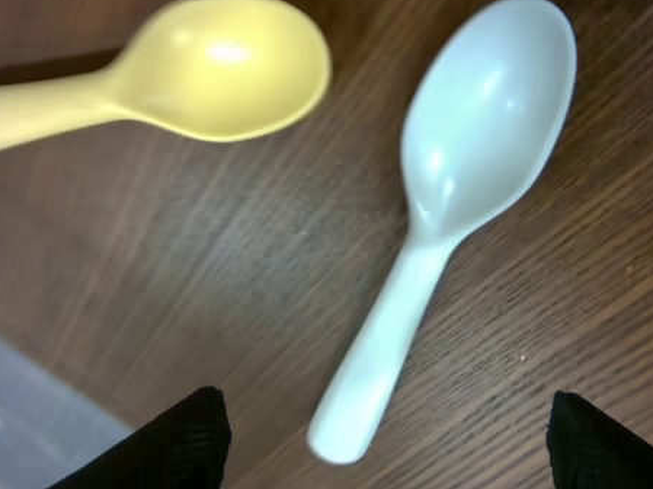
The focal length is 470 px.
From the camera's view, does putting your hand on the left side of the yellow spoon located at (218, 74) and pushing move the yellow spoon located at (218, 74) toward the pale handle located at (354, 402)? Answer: yes
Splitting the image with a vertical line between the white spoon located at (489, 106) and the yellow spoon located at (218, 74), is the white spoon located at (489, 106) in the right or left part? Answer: right
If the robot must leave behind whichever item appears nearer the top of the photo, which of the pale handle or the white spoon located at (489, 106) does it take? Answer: the pale handle
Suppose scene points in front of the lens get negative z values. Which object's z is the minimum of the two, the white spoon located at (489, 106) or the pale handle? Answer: the pale handle
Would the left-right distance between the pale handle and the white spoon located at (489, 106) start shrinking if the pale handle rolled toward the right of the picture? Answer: yes
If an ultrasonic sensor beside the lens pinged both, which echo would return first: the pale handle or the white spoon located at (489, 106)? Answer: the white spoon
